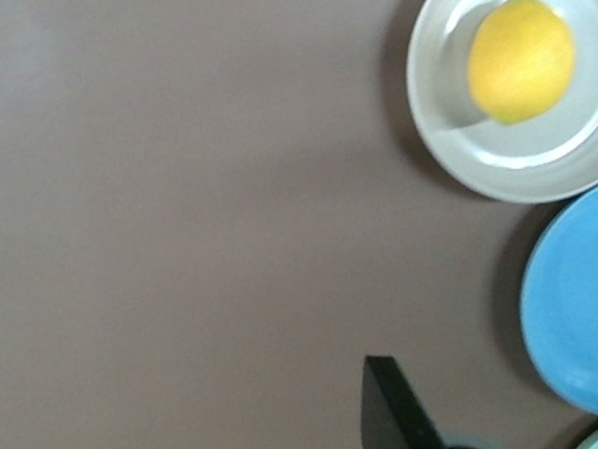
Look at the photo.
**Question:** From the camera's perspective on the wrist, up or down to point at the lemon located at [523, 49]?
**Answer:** up

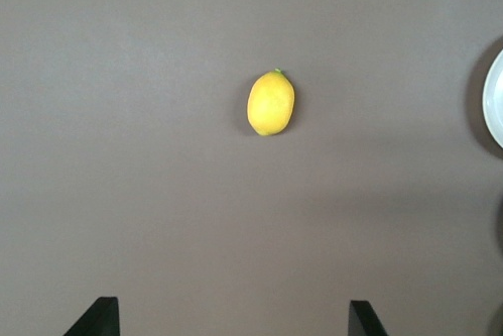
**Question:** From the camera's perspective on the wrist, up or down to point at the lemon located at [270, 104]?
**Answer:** up

